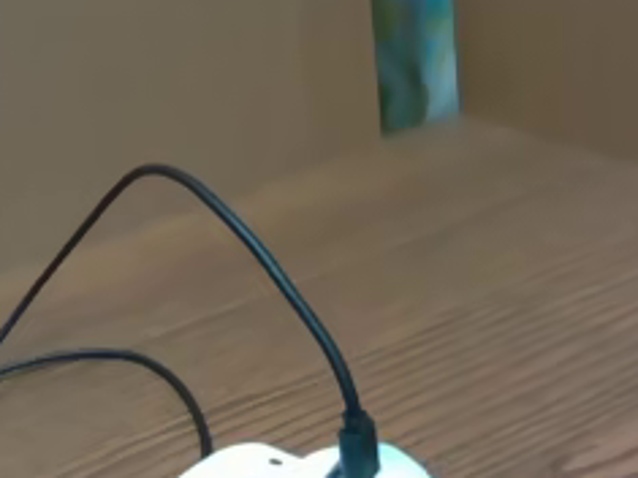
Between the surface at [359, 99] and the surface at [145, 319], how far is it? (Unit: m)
0.294 metres

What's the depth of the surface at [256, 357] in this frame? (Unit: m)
0.491 metres

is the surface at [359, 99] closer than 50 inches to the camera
yep

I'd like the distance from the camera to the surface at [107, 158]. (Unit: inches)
25.1 inches

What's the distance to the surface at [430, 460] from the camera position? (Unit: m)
0.401 metres

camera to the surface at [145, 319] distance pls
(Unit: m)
0.543 metres

